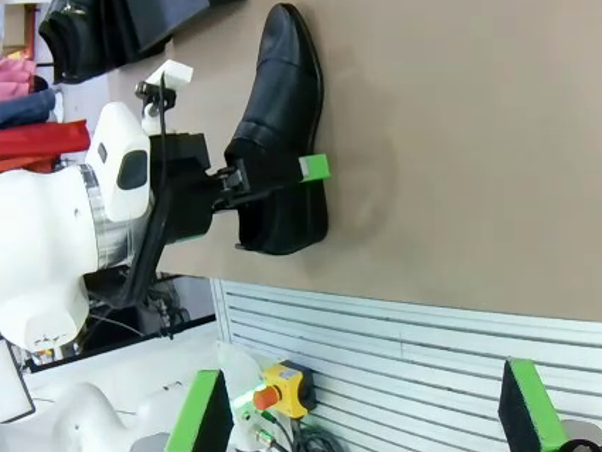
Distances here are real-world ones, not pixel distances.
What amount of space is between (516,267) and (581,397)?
0.232 m

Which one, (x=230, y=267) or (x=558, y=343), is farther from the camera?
(x=230, y=267)

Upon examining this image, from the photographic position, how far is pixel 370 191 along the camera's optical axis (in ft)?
1.694

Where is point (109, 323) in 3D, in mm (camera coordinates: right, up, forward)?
(-1333, -665, 3352)

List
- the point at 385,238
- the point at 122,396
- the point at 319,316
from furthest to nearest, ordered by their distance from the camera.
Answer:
the point at 122,396
the point at 319,316
the point at 385,238

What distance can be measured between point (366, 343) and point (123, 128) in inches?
20.76

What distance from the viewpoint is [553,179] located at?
14.39 inches

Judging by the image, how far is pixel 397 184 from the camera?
1.603 ft

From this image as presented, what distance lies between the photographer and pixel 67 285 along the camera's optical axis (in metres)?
0.362

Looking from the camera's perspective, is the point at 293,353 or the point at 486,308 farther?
the point at 293,353

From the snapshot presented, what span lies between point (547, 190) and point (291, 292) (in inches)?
22.70

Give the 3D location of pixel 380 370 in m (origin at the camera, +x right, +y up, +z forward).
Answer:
(0.117, -0.219, 0.749)

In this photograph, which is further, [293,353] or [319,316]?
[293,353]

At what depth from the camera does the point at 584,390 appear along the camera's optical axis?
49.7cm

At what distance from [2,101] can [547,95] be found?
201.2cm

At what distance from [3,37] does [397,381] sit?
6.644 metres

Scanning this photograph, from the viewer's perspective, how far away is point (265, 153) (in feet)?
1.635

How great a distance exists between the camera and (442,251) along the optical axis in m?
0.461

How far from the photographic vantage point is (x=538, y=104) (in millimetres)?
362

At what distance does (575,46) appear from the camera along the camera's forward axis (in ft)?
1.078

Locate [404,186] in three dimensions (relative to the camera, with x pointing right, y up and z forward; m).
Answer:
(0.098, 0.038, 0.483)

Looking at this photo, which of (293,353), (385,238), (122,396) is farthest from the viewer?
(122,396)

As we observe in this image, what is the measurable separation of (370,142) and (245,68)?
23.2cm
